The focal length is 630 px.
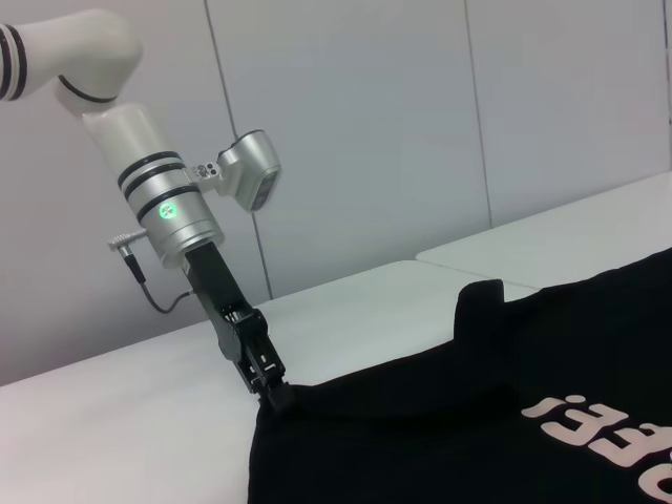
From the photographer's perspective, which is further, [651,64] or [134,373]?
[651,64]

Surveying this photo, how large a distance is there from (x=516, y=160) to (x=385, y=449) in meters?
0.72

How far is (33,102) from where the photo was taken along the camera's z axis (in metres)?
0.78

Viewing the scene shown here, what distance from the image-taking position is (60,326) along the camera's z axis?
832 mm

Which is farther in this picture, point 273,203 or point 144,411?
point 273,203

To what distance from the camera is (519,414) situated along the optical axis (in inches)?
18.46

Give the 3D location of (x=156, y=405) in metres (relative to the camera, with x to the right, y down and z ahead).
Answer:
(-0.177, 0.145, 0.611)

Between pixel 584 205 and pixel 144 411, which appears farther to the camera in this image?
pixel 584 205

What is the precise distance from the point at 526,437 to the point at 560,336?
6.82 inches

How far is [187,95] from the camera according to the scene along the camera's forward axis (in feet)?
2.77

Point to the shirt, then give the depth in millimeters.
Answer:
[473, 421], 469 millimeters

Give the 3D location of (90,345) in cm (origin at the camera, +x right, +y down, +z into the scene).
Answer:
(-33.3, 12.2, 85.0)

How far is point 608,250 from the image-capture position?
0.81 meters

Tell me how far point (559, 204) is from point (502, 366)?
64.1cm

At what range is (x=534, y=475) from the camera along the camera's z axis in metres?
0.40

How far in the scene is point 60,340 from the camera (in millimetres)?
835

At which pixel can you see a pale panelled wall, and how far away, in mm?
(420, 126), 978 mm

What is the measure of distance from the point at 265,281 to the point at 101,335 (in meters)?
0.23

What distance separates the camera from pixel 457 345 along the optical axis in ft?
1.92
